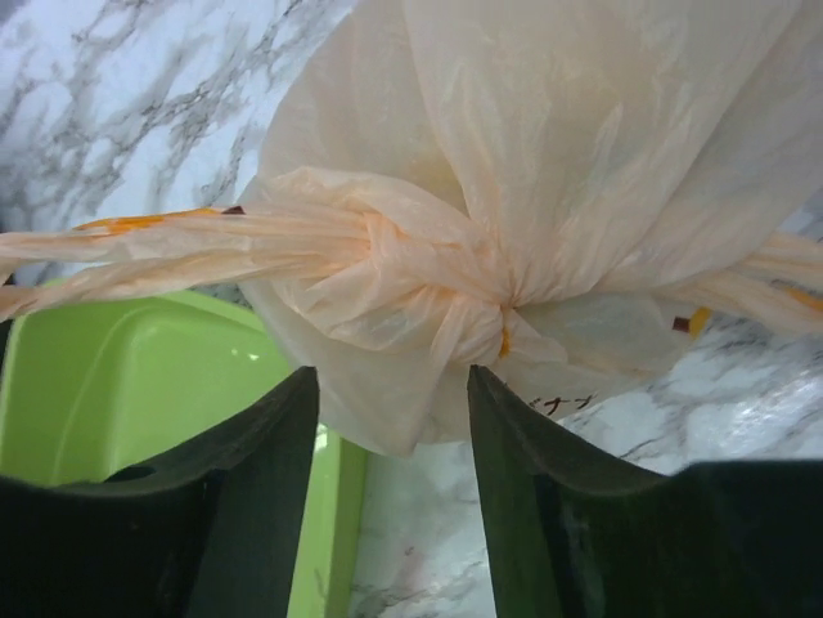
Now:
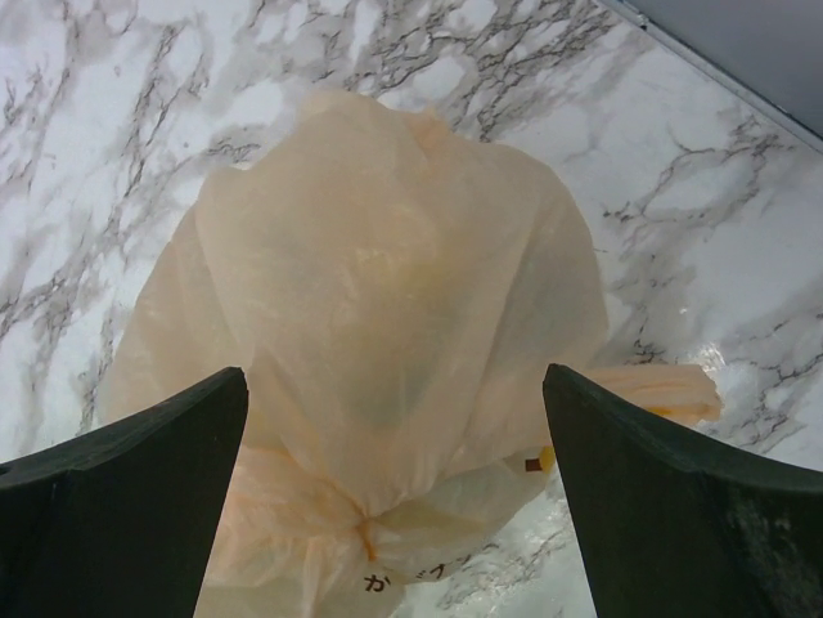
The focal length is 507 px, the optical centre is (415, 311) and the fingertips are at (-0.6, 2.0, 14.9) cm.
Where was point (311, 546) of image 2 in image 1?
[457, 306]
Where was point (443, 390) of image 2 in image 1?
[640, 170]
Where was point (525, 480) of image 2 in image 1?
[671, 337]
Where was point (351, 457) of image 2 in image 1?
[526, 214]
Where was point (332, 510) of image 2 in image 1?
[490, 270]
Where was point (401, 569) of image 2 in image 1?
[523, 380]
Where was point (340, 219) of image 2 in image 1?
out of view
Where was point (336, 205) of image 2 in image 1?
out of view
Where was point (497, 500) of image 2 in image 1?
[639, 343]
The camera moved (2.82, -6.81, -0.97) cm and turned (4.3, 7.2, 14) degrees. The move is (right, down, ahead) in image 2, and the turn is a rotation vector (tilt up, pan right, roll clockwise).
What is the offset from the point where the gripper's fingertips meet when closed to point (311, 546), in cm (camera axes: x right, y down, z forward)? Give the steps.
In image 1: (457, 306)
Lens distortion: small
Corrected for the turn = (457, 306) rotated by (-4.3, -7.2, -14) degrees = (396, 341)
Disparity in y = 341 − 546 = -205 px
Pixels from centre = 341 − 311 = 30 px
Depth = (focal length × move down − pixels from centre × move ahead) ÷ disparity = (507 × (-6.81) − 30 × (-0.97)) ÷ (-205) = (-3452.67 − (-29.1)) ÷ (-205) = -3423.57 ÷ (-205) = 16.7 cm
Right of the camera = (x − centre x) × depth ÷ focal length = (311 − 415) × 16.7 ÷ 507 = -3.4 cm
Down from the camera = (y − centre y) × depth ÷ focal length = (546 − 311) × 16.7 ÷ 507 = 7.7 cm
Offset = (right, down, depth) − fingertips = (-3.4, 7.7, 16.7) − (-0.6, 2.0, 14.9) = (-2.8, 5.7, 1.8) cm
Between the fingers? no
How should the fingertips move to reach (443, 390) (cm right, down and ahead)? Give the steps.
In image 1: (640, 170)
Lens distortion: small
Corrected for the turn = (640, 170) rotated by (-4.3, -7.2, -14) degrees = (531, 175)
Disparity in y = 175 − 390 = -215 px
Pixels from centre = 175 − 311 = -136 px
Depth = (focal length × move down − pixels from centre × move ahead) ÷ disparity = (507 × (-6.81) − (-136) × (-0.97)) ÷ (-215) = (-3452.67 − 131.92) ÷ (-215) = -3584.59 ÷ (-215) = 16.7 cm
Right of the camera = (x − centre x) × depth ÷ focal length = (443 − 415) × 16.7 ÷ 507 = 0.9 cm
Down from the camera = (y − centre y) × depth ÷ focal length = (390 − 311) × 16.7 ÷ 507 = 2.6 cm
Offset = (right, down, depth) − fingertips = (0.9, 2.6, 16.7) − (-0.6, 2.0, 14.9) = (1.5, 0.6, 1.8) cm
Between the fingers? maybe
